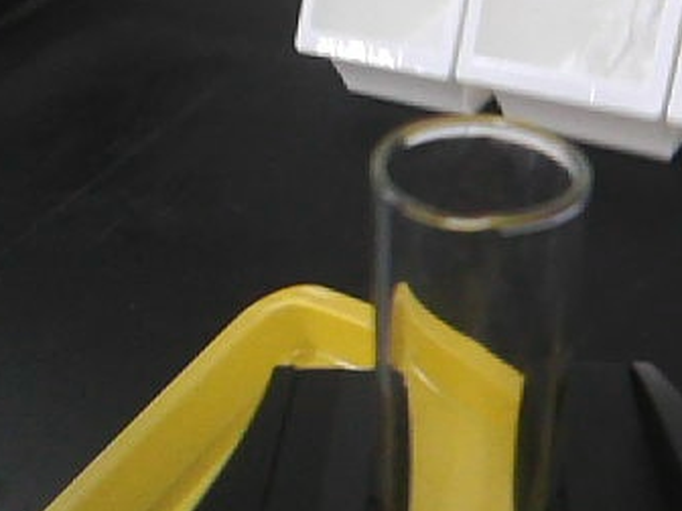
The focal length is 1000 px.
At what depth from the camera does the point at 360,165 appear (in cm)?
70.7

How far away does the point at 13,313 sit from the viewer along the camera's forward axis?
2.353 ft

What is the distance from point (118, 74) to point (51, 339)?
1.157 feet

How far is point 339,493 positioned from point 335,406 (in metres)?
0.017

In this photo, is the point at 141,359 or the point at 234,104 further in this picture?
the point at 234,104

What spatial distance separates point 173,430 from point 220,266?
15.6 centimetres

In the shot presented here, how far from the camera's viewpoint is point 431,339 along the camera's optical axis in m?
0.095

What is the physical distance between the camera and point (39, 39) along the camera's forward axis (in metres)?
1.077

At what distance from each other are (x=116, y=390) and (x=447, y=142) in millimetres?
557

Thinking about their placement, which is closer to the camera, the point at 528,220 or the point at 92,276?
the point at 528,220

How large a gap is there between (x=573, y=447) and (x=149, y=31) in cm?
95.9

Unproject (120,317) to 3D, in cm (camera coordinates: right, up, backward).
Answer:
(-14.0, -3.9, -67.4)

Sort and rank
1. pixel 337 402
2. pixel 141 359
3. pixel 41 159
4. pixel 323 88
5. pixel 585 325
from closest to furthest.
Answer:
pixel 337 402 < pixel 585 325 < pixel 141 359 < pixel 323 88 < pixel 41 159

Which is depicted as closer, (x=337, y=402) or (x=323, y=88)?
(x=337, y=402)

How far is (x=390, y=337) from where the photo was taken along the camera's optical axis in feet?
0.324

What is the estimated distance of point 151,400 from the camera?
0.606 m

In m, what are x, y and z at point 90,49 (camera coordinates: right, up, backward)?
(-0.246, 0.205, -1.013)

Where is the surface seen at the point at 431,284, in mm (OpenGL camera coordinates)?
(8, -3, -91)

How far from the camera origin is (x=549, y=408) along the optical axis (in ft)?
0.317

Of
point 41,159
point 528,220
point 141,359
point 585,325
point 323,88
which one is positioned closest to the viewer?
point 528,220

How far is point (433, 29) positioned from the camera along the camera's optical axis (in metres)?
0.800

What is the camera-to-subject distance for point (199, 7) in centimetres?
101.3

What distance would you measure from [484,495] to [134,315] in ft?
1.943
